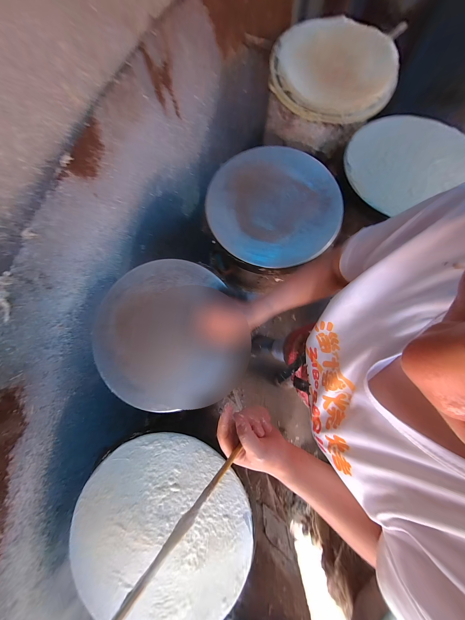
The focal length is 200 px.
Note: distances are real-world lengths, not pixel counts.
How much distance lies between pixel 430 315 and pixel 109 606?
29.36 inches

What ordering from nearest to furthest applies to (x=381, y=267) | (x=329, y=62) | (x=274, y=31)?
(x=381, y=267) → (x=329, y=62) → (x=274, y=31)

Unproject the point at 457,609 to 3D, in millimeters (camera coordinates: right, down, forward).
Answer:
(155, 205, 136)

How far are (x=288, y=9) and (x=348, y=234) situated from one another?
871 millimetres

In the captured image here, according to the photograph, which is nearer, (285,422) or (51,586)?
(51,586)

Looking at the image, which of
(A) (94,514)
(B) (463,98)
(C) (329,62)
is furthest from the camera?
(B) (463,98)

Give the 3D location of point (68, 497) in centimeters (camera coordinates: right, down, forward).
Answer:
(-43.3, 49.8, 52.3)

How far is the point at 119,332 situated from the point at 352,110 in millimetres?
967

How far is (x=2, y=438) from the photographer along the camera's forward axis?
0.399m

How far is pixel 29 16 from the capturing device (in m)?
0.361

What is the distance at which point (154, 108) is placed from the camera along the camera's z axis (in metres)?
0.610

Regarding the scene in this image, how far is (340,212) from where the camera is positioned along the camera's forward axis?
0.542 metres

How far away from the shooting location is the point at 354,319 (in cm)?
25.0

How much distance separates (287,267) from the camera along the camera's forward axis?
53.0 centimetres

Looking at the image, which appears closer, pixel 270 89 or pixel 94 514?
pixel 94 514

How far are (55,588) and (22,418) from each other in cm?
37.3

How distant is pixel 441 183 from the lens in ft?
1.827

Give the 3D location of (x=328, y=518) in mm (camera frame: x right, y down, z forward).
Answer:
(134, 292, 276)

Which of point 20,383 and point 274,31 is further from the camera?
point 274,31

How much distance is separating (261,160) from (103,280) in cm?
61.2

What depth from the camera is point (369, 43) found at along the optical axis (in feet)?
2.131

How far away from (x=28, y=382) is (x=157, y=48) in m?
0.941

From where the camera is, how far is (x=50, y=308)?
1.613 ft
